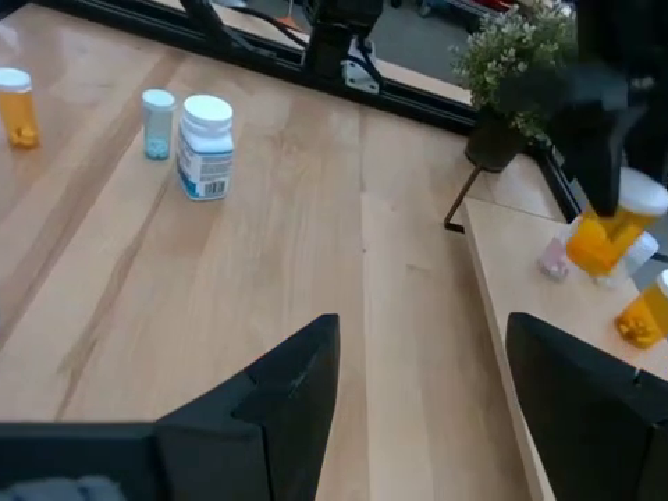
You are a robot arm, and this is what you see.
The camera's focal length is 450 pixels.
How big is the gap between the gripper tips and the orange medicine bottle @ (604, 237) (inches)? Digits only.
9.7
How big is the gap between the gripper tips and the small orange pill bottle @ (10, 81) (inches)? Digits only.
16.0
